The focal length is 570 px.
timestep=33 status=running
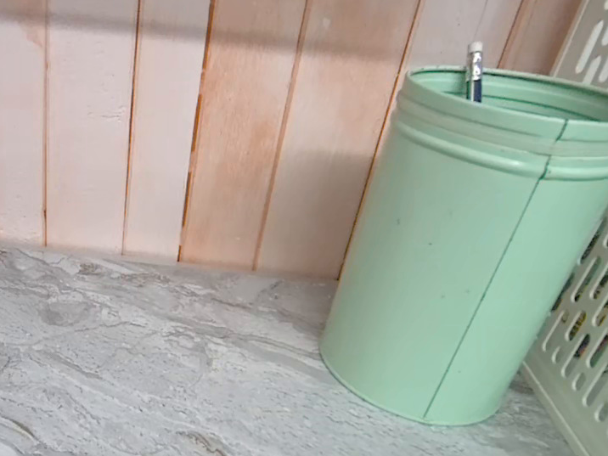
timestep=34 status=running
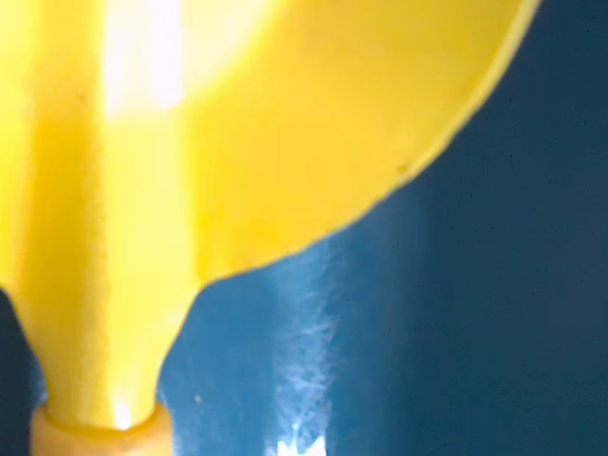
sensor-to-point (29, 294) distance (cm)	6.5
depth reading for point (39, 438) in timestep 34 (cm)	6.6
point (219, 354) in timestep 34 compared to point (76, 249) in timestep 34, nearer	point (76, 249) in timestep 34
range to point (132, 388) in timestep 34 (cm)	6.7
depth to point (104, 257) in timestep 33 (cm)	43.6
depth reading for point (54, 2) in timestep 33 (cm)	40.4
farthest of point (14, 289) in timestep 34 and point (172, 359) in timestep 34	point (172, 359) in timestep 34
